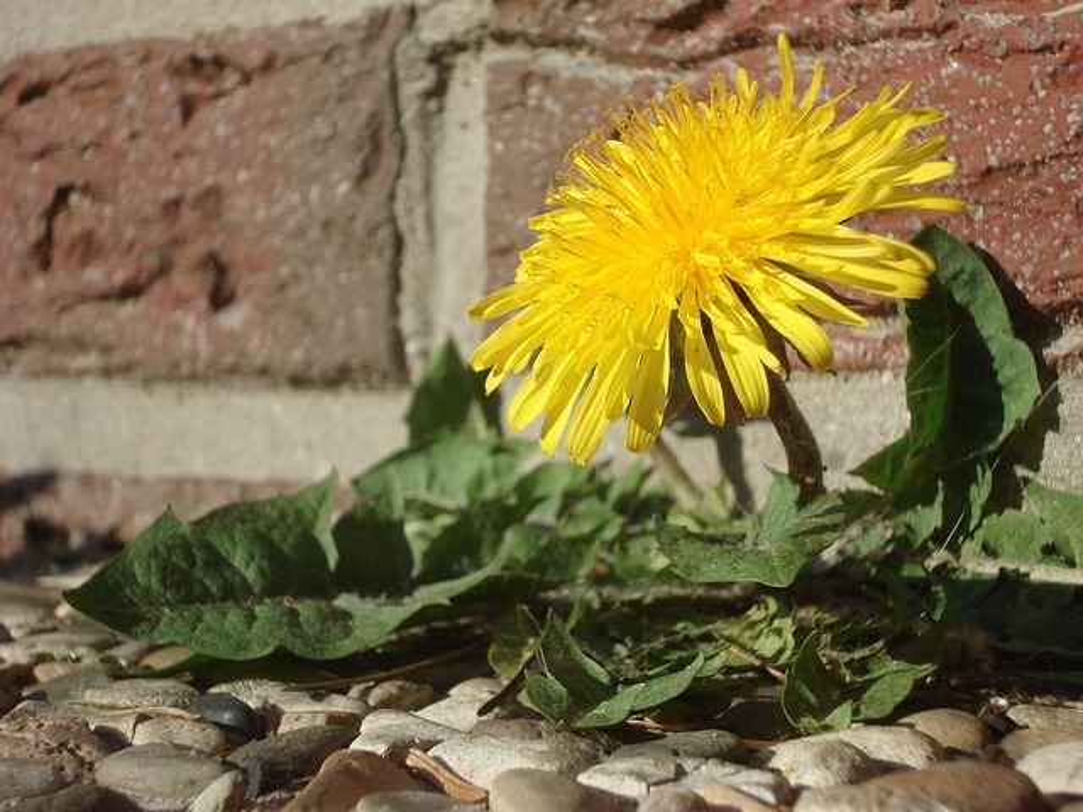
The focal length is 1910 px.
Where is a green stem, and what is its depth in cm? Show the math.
Pixel: (796, 440)
Edge pixels: (770, 374), (816, 496)
Apparent size = sqrt((816 - 770)^2 + (496 - 374)^2) = 130 px
True size ≈ 1.2 cm
Depth = focal length * true size / apparent size = 1910 * 1.2 / 130 = 17.6 cm
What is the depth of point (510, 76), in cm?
20.9
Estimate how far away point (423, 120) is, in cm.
21.4
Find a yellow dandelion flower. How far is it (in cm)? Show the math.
Pixel: (703, 256)
Edge pixels: (489, 388), (936, 110)
Apparent size = sqrt((936 - 489)^2 + (388 - 110)^2) = 526 px
True size ≈ 4.5 cm
Depth = focal length * true size / apparent size = 1910 * 4.5 / 526 = 16.3 cm
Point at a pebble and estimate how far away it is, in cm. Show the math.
Pixel: (515, 755)
Edge pixels: (430, 755), (599, 753)
Apparent size = sqrt((599 - 430)^2 + (755 - 753)^2) = 169 px
True size ≈ 1.3 cm
Depth = focal length * true size / apparent size = 1910 * 1.3 / 169 = 14.7 cm
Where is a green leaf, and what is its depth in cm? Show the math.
Pixel: (254, 584)
Edge pixels: (68, 591), (491, 577)
Apparent size = sqrt((491 - 68)^2 + (591 - 577)^2) = 423 px
True size ≈ 4.0 cm
Depth = focal length * true size / apparent size = 1910 * 4.0 / 423 = 18.1 cm
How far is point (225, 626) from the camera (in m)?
0.177
